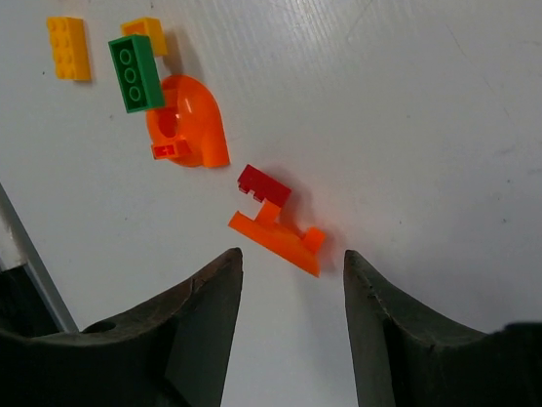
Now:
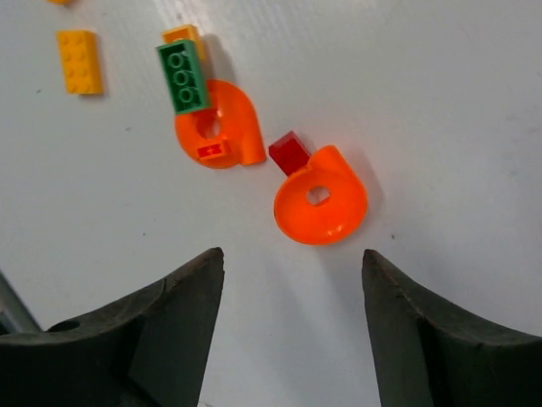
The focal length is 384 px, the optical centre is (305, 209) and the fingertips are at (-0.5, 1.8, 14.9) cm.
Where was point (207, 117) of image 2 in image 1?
[169, 114]
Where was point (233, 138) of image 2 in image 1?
[192, 138]
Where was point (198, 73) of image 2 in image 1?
[146, 72]
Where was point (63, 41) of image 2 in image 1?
[52, 27]
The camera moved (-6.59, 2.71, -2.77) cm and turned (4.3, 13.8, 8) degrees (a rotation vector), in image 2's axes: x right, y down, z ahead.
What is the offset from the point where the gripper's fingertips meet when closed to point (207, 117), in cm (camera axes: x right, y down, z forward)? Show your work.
Match in image 1: (169, 114)
Lens distortion: small
With the camera's turn undone = (169, 114) rotated by (-4.3, -13.8, -8) degrees = (44, 163)
Disparity in x = 44 - 207 = -163 px
Pixels from centre = 44 - 305 = -261 px
Depth = (focal length × move right - pixels from centre × move ahead) / disparity = (384 × (-6.59) - (-261) × (-2.77)) / (-163) = (-2530.56 - 722.97) / (-163) = -3253.53 / (-163) = 20.0 cm
Right of the camera = (x - centre x) × depth / focal length = (207 - 305) × 20.0 / 384 = -5.1 cm
Down from the camera = (y - centre y) × depth / focal length = (117 - 209) × 20.0 / 384 = -4.8 cm
Offset = (right, down, depth) - fingertips = (-5.1, -4.8, 20.0) - (-0.5, 1.8, 14.9) = (-4.6, -6.6, 5.1) cm
Between the fingers? no
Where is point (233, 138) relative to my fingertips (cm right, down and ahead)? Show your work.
Match in image 1: (192, 138)
Lens distortion: small
With the camera's turn undone = (192, 138) rotated by (-4.3, -13.8, -8) degrees = (76, 186)
Disparity in x = 76 - 233 = -157 px
Pixels from centre = 76 - 305 = -229 px
Depth = (focal length × move right - pixels from centre × move ahead) / disparity = (384 × (-6.59) - (-229) × (-2.77)) / (-157) = (-2530.56 - 634.33) / (-157) = -3164.89 / (-157) = 20.2 cm
Right of the camera = (x - centre x) × depth / focal length = (233 - 305) × 20.2 / 384 = -3.8 cm
Down from the camera = (y - centre y) × depth / focal length = (138 - 209) × 20.2 / 384 = -3.7 cm
Offset = (right, down, depth) - fingertips = (-3.8, -3.7, 20.2) - (-0.5, 1.8, 14.9) = (-3.3, -5.5, 5.3) cm
Between the fingers? no
